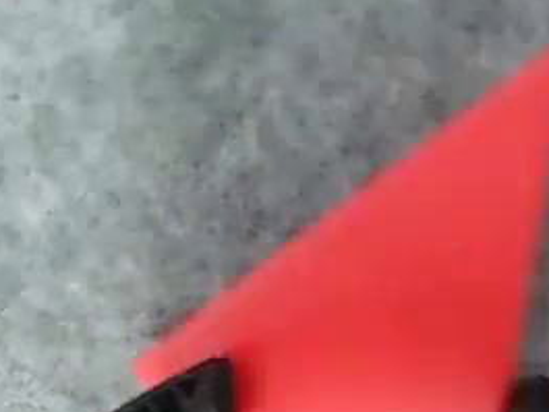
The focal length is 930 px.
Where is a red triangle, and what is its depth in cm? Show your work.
Location: (371, 340)
Endpoints: (172, 334), (505, 395)
Size in the image = √((505 - 172)² + (395 - 334)²) = 339 px
Actual size ≈ 4.4 cm
Depth = focal length · actual size / size in the image = 930 · 4.4 / 339 = 12.1 cm
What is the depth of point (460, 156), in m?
0.110
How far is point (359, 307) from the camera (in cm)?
11.3
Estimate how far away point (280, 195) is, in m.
0.117
